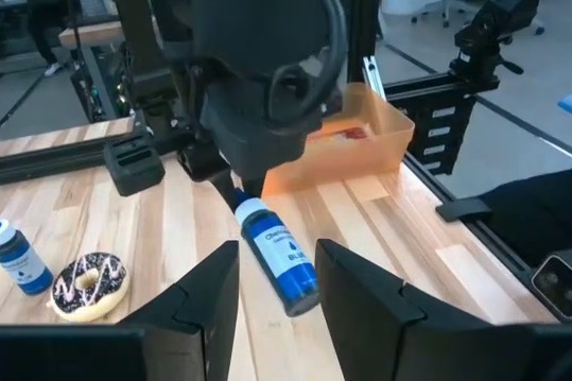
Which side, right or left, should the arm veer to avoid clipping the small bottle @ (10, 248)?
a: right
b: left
a
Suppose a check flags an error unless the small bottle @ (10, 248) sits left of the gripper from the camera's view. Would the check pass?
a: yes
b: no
a
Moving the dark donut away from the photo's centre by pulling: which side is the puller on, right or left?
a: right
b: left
b
